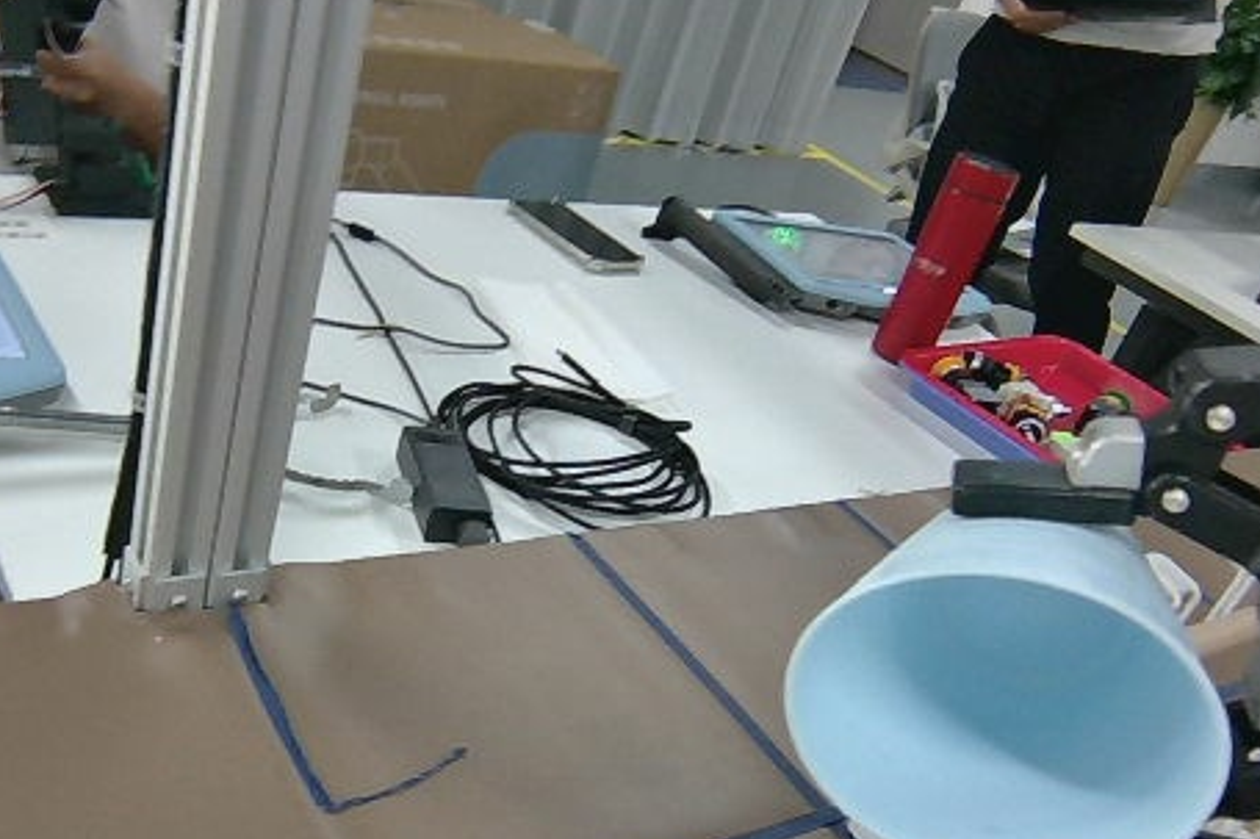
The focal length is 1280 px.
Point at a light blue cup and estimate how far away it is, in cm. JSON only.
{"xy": [1001, 701], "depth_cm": 31.6}
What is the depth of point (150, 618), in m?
0.622
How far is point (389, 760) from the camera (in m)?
0.592
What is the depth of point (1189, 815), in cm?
26.6
